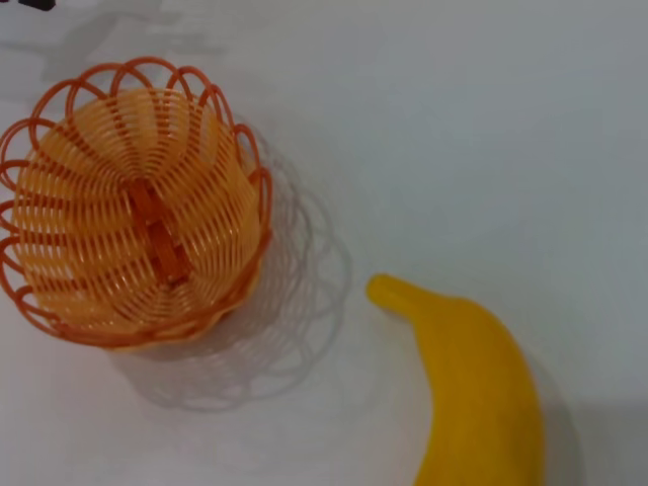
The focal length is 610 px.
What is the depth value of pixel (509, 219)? Looks like 28.7 cm.
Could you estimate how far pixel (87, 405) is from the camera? The depth is 27.8 cm.
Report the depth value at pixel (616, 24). Looks like 34.5 cm.
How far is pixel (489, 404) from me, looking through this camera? Close to 21.5 cm.
